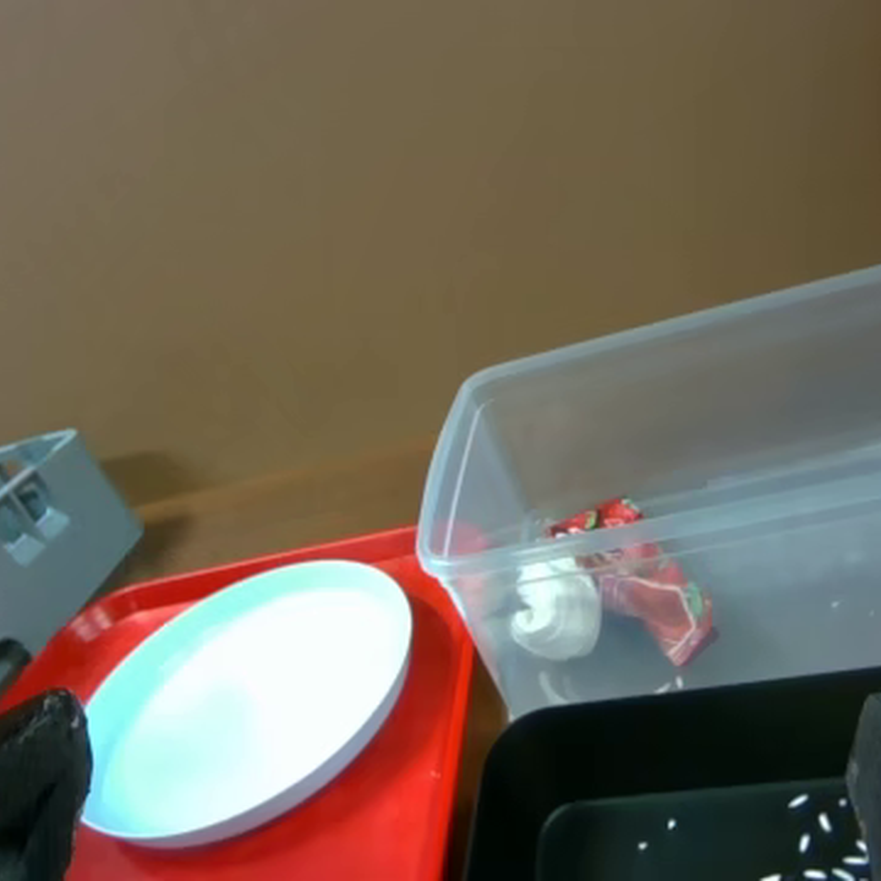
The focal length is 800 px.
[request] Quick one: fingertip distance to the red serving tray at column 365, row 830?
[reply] 256 millimetres.
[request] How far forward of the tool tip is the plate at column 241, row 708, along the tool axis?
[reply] 241 millimetres.
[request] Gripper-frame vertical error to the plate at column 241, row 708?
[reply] Down 225 millimetres.
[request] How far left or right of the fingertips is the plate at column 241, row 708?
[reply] Left 120 millimetres.
